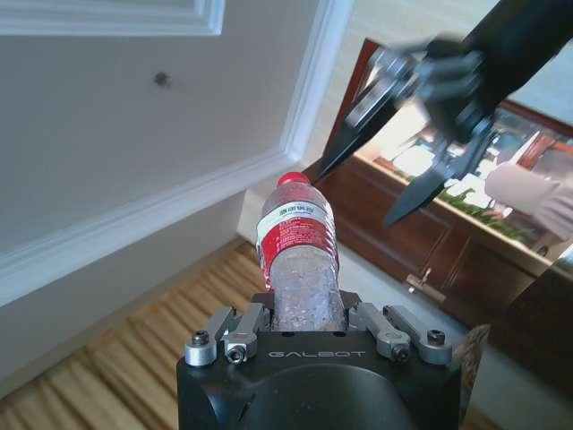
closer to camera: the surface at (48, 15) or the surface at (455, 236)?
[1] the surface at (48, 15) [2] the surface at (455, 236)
1
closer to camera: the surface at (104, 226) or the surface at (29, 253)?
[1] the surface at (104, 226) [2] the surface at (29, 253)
2
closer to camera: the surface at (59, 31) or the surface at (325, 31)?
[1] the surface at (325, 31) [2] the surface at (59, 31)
2
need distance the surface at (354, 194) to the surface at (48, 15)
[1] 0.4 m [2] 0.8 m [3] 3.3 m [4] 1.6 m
4
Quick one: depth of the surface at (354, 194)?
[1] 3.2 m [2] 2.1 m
2
